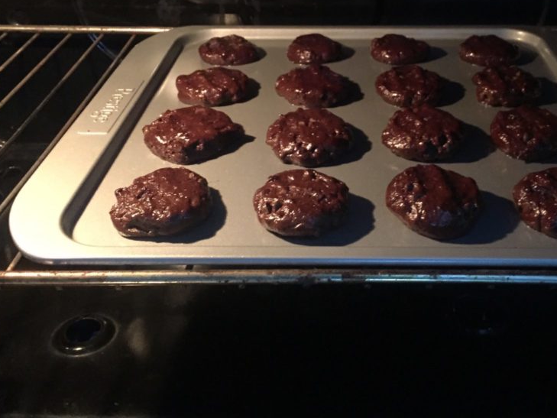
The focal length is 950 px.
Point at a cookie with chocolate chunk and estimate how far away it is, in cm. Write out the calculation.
Location: (192, 134)
Opposite edges: (144, 137), (244, 131)
Apparent size = √((244 - 144)² + (137 - 131)²) = 100 px
Physical size ≈ 6.3 cm
Distance from the camera = focal length × physical size / apparent size = 950 × 6.3 / 100 = 59.9 cm
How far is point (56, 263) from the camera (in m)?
0.507
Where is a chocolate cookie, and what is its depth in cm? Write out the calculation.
Location: (160, 203)
Opposite edges: (110, 218), (209, 189)
Apparent size = √((209 - 110)² + (218 - 189)²) = 103 px
Physical size ≈ 5.8 cm
Distance from the camera = focal length × physical size / apparent size = 950 × 5.8 / 103 = 53.5 cm
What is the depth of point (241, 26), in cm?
72.9
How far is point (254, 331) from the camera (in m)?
0.535
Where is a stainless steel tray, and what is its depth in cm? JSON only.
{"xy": [371, 229], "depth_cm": 54.2}
